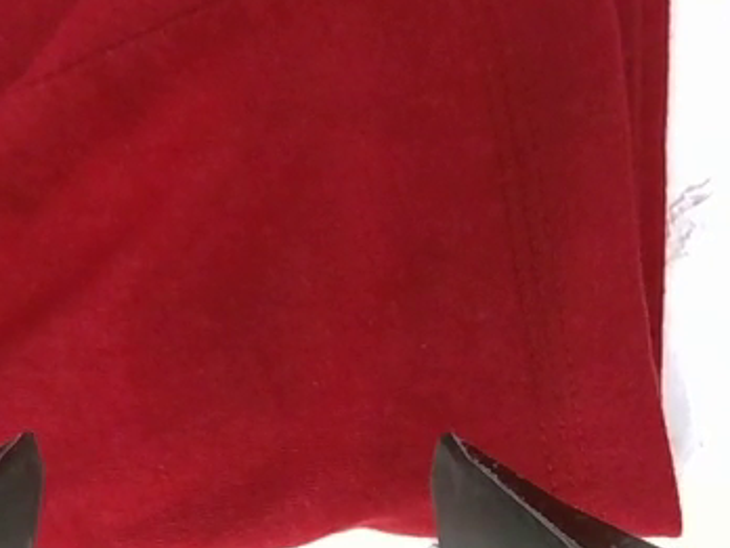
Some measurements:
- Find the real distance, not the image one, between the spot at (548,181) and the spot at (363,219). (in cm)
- 3.7cm
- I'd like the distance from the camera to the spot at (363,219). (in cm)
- 17.5cm
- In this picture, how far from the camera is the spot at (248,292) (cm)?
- 18.0cm
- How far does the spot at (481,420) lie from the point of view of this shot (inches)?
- 7.1in
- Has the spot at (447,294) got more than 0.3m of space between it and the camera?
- nope
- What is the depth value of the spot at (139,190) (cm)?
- 17.5cm
